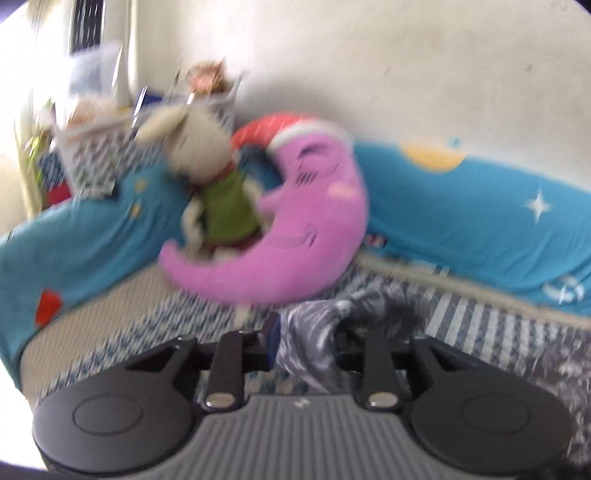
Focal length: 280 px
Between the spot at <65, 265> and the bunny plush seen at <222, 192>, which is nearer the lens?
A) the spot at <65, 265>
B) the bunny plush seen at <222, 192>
A
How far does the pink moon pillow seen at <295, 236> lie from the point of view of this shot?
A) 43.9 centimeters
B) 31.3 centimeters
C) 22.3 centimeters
B
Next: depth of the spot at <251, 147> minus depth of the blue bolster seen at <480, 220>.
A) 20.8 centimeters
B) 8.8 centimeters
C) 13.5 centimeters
C
